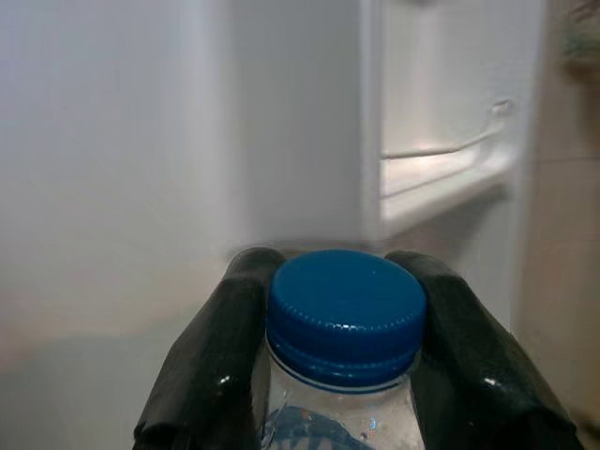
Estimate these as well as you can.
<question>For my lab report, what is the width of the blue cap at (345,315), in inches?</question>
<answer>Roughly 1.1 inches</answer>
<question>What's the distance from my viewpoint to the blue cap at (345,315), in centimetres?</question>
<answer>Roughly 6.4 centimetres</answer>
